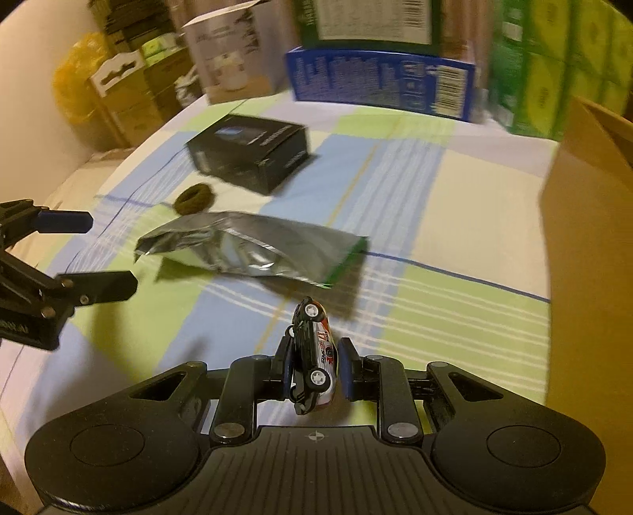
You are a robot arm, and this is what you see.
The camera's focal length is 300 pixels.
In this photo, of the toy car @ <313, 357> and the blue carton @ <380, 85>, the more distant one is the blue carton.
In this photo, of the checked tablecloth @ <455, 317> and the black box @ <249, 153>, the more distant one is the black box.
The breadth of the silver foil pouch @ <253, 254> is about 2 inches.
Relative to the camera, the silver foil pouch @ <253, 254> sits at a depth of 8 inches.
